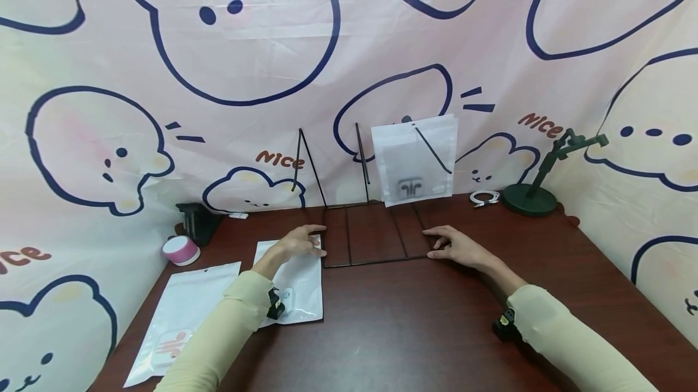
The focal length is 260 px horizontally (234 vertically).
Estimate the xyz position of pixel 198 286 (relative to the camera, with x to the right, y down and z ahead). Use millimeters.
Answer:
(-338, 216, 562)

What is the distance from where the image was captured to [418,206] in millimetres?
732

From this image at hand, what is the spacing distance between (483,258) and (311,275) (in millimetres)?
350

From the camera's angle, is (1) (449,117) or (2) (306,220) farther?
(2) (306,220)

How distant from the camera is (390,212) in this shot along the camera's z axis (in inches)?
28.28

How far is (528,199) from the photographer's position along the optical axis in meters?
0.685

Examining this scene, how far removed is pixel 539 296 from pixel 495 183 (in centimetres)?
40.4

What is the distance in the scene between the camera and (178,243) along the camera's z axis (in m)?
0.595

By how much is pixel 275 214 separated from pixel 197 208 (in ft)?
0.634

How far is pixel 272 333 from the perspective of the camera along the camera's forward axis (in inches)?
19.10

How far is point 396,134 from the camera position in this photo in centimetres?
52.1

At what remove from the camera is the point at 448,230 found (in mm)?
589

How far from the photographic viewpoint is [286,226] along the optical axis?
0.707 metres

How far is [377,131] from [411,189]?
0.181 metres

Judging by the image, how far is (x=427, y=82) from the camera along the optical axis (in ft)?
1.704

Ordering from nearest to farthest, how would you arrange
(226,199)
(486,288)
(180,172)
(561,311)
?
(561,311)
(486,288)
(180,172)
(226,199)

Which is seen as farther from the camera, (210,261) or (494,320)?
(210,261)

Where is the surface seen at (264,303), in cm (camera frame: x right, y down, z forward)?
(-14.9, 19.6, 42.6)

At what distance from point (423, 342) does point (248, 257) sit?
0.428 meters

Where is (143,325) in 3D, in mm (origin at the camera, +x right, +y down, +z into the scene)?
(-407, 276, 500)

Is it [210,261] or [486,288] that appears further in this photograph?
[210,261]

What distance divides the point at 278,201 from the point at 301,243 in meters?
0.201

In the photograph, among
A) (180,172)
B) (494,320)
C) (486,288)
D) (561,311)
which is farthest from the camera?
(180,172)
